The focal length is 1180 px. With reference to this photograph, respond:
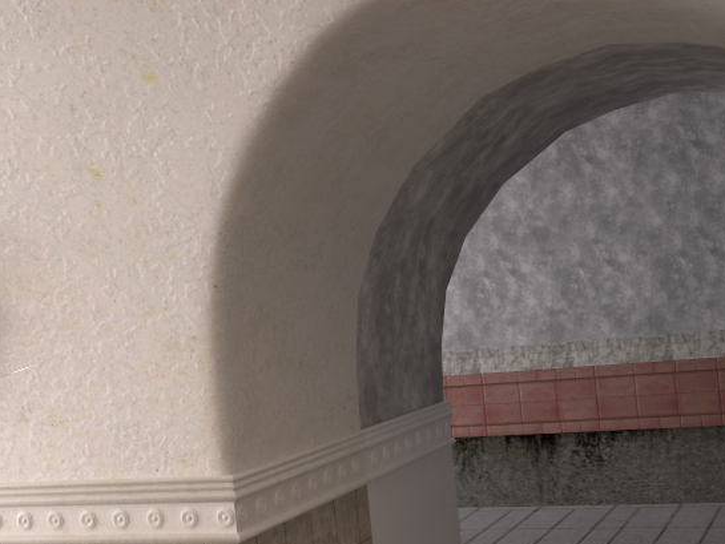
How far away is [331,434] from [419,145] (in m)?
1.38

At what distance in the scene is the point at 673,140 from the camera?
11.1 metres

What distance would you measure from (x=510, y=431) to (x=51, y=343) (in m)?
8.39

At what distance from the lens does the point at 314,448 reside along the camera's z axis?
516 centimetres

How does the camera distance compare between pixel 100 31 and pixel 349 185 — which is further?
pixel 349 185

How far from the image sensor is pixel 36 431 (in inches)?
190

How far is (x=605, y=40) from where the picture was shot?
16.8ft

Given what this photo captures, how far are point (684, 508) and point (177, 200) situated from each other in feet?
20.4

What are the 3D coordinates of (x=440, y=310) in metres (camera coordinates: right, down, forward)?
(0.45, 0.22, 6.84)

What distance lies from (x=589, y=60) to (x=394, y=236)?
49.5 inches

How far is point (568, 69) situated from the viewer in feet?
18.2

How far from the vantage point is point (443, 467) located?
670 cm

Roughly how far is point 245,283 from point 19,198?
0.94m

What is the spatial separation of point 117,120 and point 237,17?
66 cm

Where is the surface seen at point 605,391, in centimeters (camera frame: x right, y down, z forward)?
(248, 123, 1212)

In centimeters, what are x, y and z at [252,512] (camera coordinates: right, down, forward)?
(-44, 95, 461)

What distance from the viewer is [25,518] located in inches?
192

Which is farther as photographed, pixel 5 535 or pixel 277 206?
pixel 5 535

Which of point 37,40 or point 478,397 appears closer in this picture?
point 37,40

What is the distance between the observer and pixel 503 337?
1251 cm

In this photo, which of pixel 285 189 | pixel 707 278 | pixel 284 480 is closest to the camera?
pixel 285 189

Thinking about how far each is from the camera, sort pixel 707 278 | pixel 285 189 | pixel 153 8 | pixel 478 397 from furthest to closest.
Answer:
pixel 478 397 > pixel 707 278 > pixel 285 189 > pixel 153 8

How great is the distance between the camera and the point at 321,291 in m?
5.27
